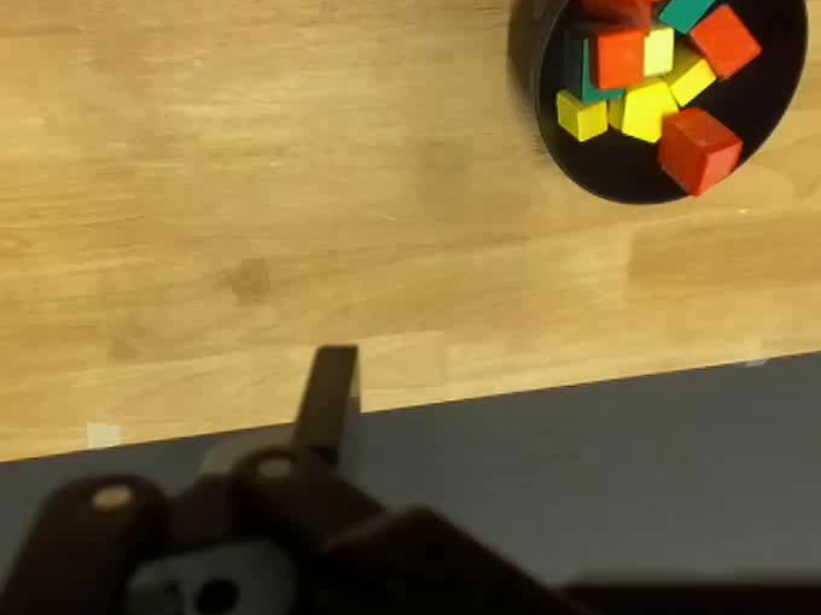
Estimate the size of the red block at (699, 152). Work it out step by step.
Physical span ≈ 5.2 cm
Edge pixels: (665, 118), (723, 176)
Span in pixels = sqrt((723 - 665)^2 + (176 - 118)^2) = 82 px
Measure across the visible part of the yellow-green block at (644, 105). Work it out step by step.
Physical span ≈ 3.9 cm
Edge pixels: (625, 133), (662, 80)
Span in pixels = sqrt((662 - 625)^2 + (133 - 80)^2) = 65 px
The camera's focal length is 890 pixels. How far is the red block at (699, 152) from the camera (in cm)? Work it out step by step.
Distance = focal length * physical span / span in pixels = 890 * 5.2 / 82 = 56.4 cm
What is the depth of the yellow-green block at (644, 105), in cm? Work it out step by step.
Distance = focal length * physical span / span in pixels = 890 * 3.9 / 65 = 53.4 cm
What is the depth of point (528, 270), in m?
0.646
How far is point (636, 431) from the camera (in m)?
1.157
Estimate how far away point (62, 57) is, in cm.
49.7
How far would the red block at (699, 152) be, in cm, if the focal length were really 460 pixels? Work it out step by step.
Distance = focal length * physical span / span in pixels = 460 * 5.2 / 82 = 29.2 cm
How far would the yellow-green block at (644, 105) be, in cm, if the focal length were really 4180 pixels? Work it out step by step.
Distance = focal length * physical span / span in pixels = 4180 * 3.9 / 65 = 250.8 cm
